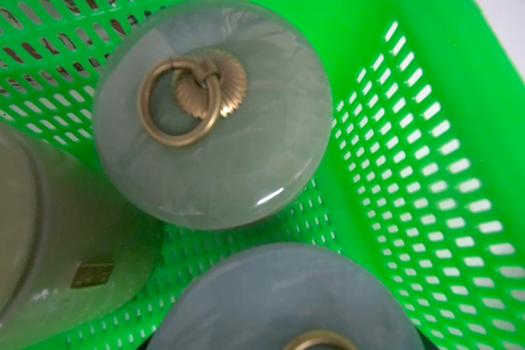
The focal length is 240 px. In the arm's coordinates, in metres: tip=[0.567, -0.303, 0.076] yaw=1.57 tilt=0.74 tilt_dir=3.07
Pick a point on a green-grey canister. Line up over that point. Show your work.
Green-grey canister: at (244, 159)
Where the gripper would land: (287, 328)
Gap right in the image ≈ -0.015 m
Gap up in the image ≈ 0.051 m
Image right, in the arm's axes = (cos(yaw), sin(yaw)) = (cos(1.57), sin(1.57)) = (0.001, 1.000)
Image up, in the arm's axes = (-sin(yaw), cos(yaw)) = (-1.000, 0.001)
Move = gap right · image right + gap up · image up = -0.015 · (0.001, 1.000) + 0.051 · (-1.000, 0.001) = (-0.051, -0.015) m
Goal = tip + move = (0.567, -0.303) + (-0.051, -0.015) = (0.516, -0.318) m
Distance to move = √((-0.051)² + (-0.015)²) = 0.053 m
Lined up to begin with (within 0.02 m)? 0.053 ≥ 0.02, so no
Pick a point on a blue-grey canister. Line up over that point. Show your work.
Blue-grey canister: at (244, 316)
Where the gripper would land: (287, 328)
Gap right in the image ≈ -0.014 m
Gap up in the image ≈ 0.011 m
Image right, in the arm's axes = (cos(yaw), sin(yaw)) = (cos(1.57), sin(1.57)) = (0.001, 1.000)
Image up, in the arm's axes = (-sin(yaw), cos(yaw)) = (-1.000, 0.001)
Move = gap right · image right + gap up · image up = -0.014 · (0.001, 1.000) + 0.011 · (-1.000, 0.001) = (-0.011, -0.014) m
Goal = tip + move = (0.567, -0.303) + (-0.011, -0.014) = (0.556, -0.317) m
Distance to move = √((-0.011)² + (-0.014)²) = 0.018 m
Lined up to begin with (within 0.02 m)? 0.018 < 0.02, so yes
